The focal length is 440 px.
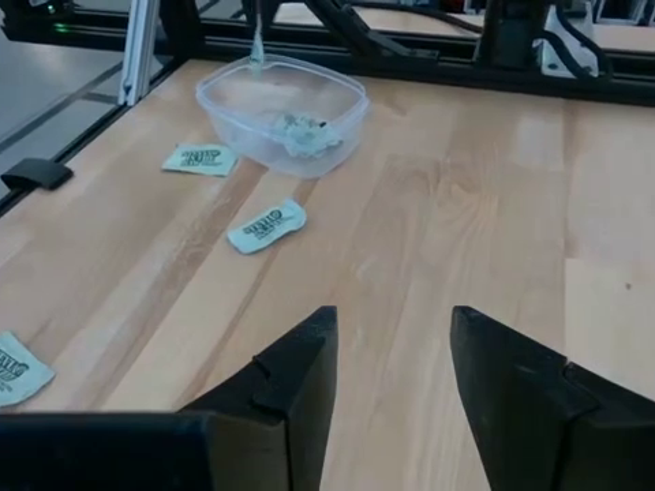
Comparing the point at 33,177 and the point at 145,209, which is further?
the point at 33,177

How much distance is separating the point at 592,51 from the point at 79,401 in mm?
484

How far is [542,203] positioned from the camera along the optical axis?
0.317 metres

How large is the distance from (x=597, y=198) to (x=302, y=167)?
0.225 metres

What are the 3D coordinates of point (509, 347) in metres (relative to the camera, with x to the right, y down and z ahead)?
(0.033, 0.019, 0.079)

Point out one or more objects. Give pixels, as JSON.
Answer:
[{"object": "clear oval tub", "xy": [283, 112]}]

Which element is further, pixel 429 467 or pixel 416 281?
pixel 416 281

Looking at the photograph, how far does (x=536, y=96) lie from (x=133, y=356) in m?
0.409

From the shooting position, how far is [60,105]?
2219 millimetres

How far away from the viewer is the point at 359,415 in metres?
0.225

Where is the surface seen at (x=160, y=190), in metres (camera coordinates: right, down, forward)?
(-0.136, -0.045, 0.367)

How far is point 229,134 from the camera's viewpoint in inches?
14.54

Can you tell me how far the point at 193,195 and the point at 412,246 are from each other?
180mm

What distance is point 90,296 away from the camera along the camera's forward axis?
29.7 centimetres

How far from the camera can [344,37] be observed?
1.467 ft

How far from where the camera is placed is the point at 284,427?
0.057 meters

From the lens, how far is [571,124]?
0.381 m

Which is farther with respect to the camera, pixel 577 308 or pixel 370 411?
pixel 577 308
